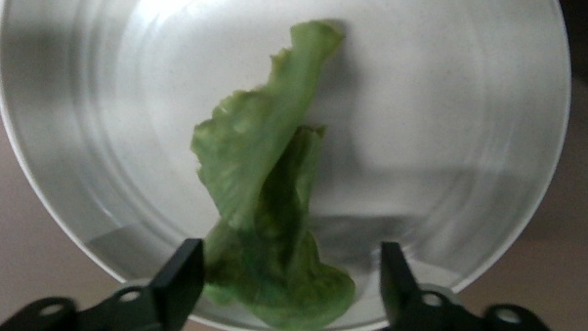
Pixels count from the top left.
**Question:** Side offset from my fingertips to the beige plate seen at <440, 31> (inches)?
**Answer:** 2.1 inches right

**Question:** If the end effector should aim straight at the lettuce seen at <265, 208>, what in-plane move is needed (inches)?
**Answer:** 0.2 inches left; 1.5 inches up

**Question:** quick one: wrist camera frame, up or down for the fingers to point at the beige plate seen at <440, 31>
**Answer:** up

